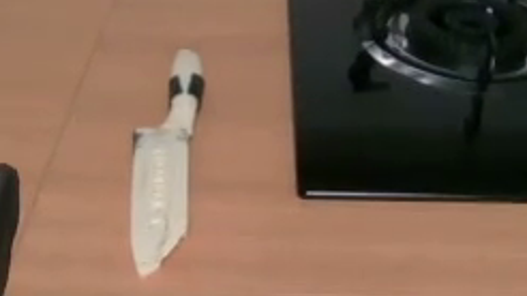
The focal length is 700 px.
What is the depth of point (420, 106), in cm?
58.3
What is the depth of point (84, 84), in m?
0.622
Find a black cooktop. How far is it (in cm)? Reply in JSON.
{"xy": [416, 131], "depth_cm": 55.6}
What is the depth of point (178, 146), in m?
0.530
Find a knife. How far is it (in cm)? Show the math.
Location: (159, 142)
Edges: (133, 159), (186, 165)
Span in the image = sqrt((186 - 133)^2 + (165 - 159)^2) = 53 px
Physical span: about 4.1 cm
Distance from the camera = focal length * physical span / span in the image = 700 * 4.1 / 53 = 54.2 cm
